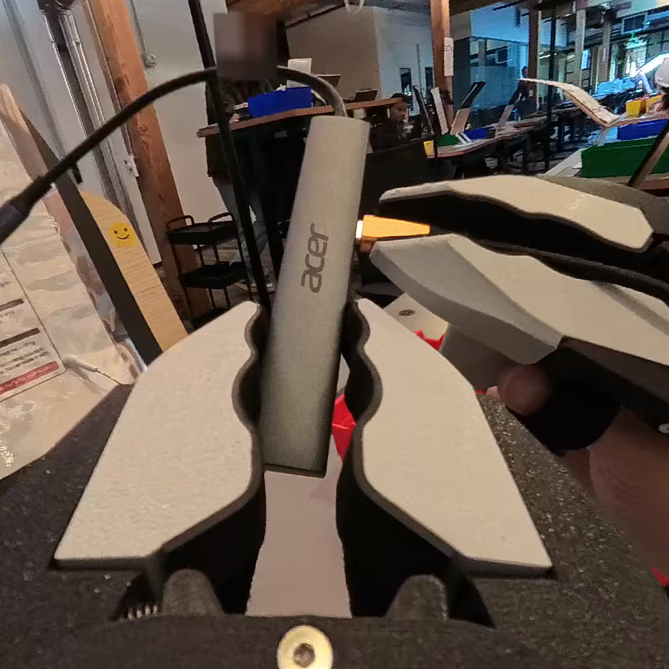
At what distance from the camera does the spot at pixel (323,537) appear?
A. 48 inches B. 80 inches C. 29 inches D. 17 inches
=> D. 17 inches
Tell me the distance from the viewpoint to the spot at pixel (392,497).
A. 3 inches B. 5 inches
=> A. 3 inches
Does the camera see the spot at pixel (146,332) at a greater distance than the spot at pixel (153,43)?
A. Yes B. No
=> B. No
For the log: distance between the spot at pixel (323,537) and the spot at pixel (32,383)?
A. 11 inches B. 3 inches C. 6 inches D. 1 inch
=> A. 11 inches
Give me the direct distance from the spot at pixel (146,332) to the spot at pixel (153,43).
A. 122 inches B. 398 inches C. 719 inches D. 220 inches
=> D. 220 inches
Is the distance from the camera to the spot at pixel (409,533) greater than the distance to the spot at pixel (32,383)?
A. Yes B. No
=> B. No
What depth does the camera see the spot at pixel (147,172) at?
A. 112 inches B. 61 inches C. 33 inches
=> A. 112 inches
